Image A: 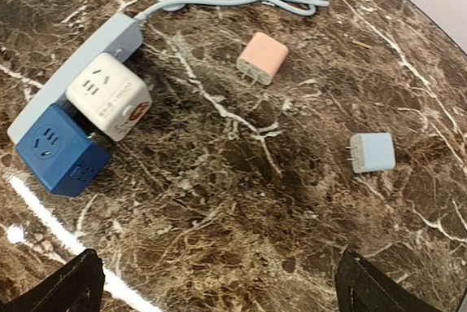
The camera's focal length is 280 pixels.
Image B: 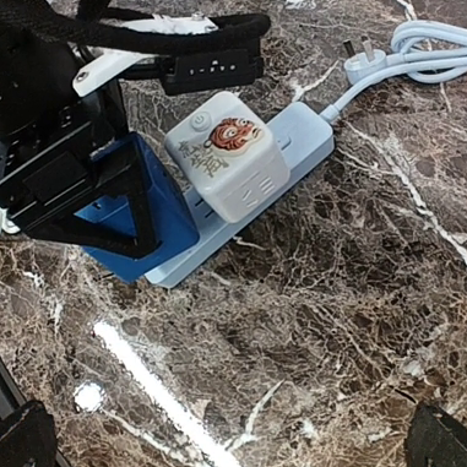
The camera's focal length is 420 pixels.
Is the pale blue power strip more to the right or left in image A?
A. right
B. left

B

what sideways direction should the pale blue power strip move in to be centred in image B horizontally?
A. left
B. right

A

